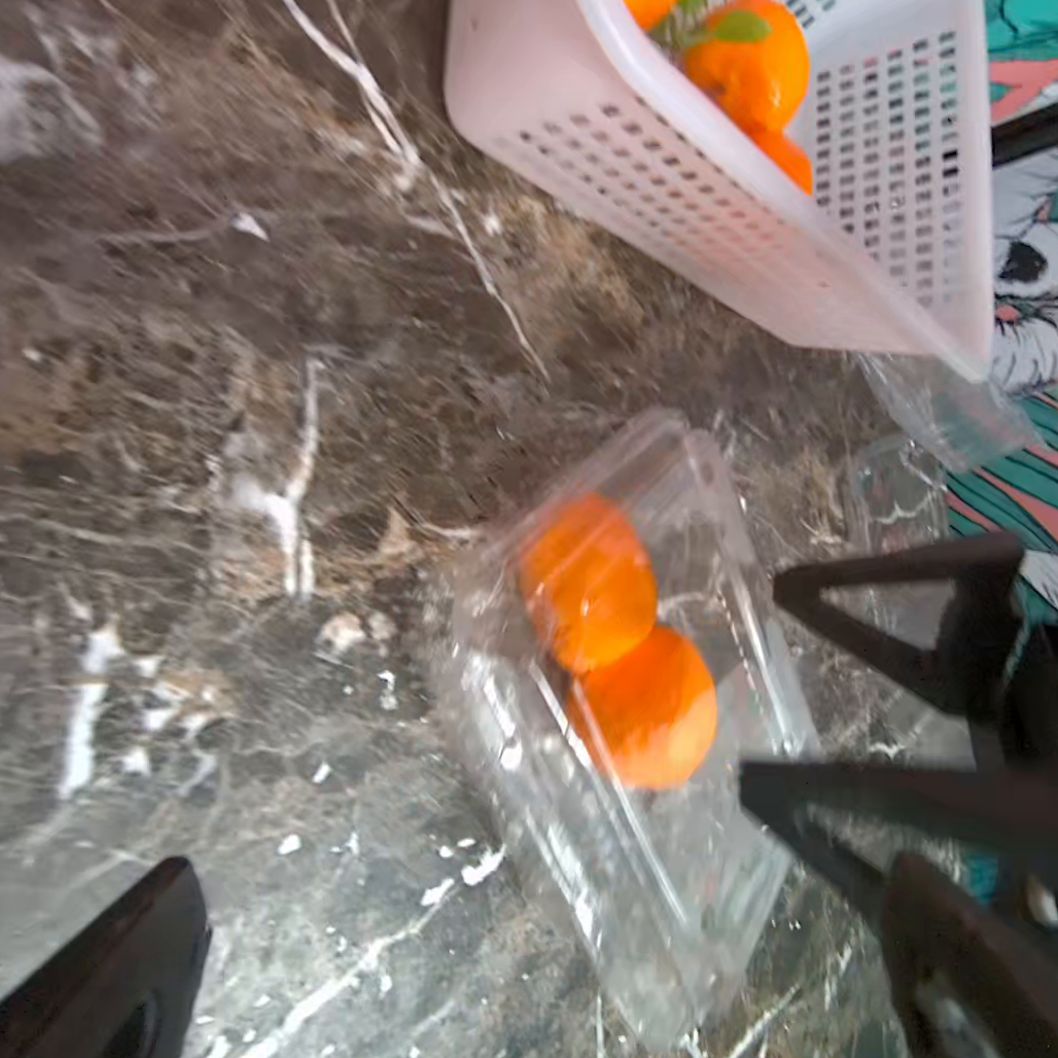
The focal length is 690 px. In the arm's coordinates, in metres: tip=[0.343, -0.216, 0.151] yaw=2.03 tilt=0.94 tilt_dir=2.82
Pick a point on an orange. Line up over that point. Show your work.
Orange: at (645, 699)
Going straight down, the gripper lands at: (193, 747)
Error right in the image ≈ 0.140 m
Error up in the image ≈ 0.005 m
Image right, in the arm's axes = (cos(yaw), sin(yaw)) = (cos(2.03), sin(2.03)) = (-0.443, 0.896)
Image up, in the arm's axes = (-sin(yaw), cos(yaw)) = (-0.896, -0.443)
Move = error right · image right + error up · image up = 0.140 · (-0.443, 0.896) + 0.005 · (-0.896, -0.443) = (-0.067, 0.123) m
Goal = tip + move = (0.343, -0.216) + (-0.067, 0.123) = (0.276, -0.093) m
Distance to move = √((-0.067)² + 0.123²) = 0.140 m
Lined up before moving (within 0.02 m)? 0.140 ≥ 0.02, so no
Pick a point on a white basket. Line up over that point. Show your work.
White basket: at (857, 266)
Going straight down, the gripper lands at: (193, 747)
Error right in the image ≈ 0.189 m
Error up in the image ≈ 0.154 m
Image right, in the arm's axes = (cos(yaw), sin(yaw)) = (cos(2.03), sin(2.03)) = (-0.443, 0.896)
Image up, in the arm's axes = (-sin(yaw), cos(yaw)) = (-0.896, -0.443)
Move = error right · image right + error up · image up = 0.189 · (-0.443, 0.896) + 0.154 · (-0.896, -0.443) = (-0.222, 0.101) m
Goal = tip + move = (0.343, -0.216) + (-0.222, 0.101) = (0.121, -0.115) m
Distance to move = √((-0.222)² + 0.101²) = 0.244 m
Lined up before moving (within 0.02 m)? 0.244 ≥ 0.02, so no
